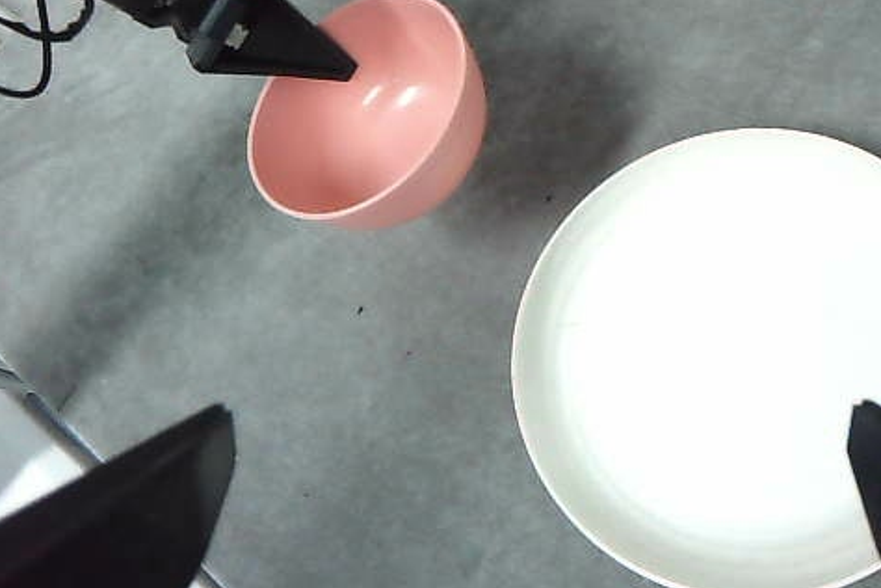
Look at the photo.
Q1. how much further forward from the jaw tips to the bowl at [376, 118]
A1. Estimated 34.9 centimeters.

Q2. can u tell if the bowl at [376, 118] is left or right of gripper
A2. Left, as far as I can tell.

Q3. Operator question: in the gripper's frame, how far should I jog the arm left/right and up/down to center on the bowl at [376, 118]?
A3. Move 9.1 centimeters left and 3.8 centimeters down.

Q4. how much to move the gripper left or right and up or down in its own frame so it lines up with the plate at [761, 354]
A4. You'd move 9.6 centimeters right and 11.2 centimeters down.

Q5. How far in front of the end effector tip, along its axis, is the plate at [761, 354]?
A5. 21.7 centimeters.

